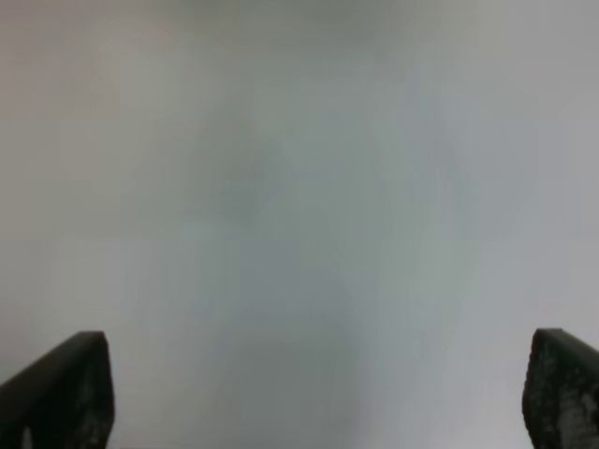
depth of the spot at pixel (505, 409) - 32 centimeters.
which nearer the spot at pixel (61, 398) or the spot at pixel (78, 224) - The spot at pixel (61, 398).
the spot at pixel (80, 227) depth - 34 centimeters.
est. distance the spot at pixel (129, 73) to the spot at pixel (78, 224) - 10 centimeters.
estimated depth of the spot at pixel (129, 73) - 35 centimeters.
measured depth of the spot at pixel (518, 319) - 33 centimeters.
depth at the spot at pixel (210, 92) - 35 centimeters.
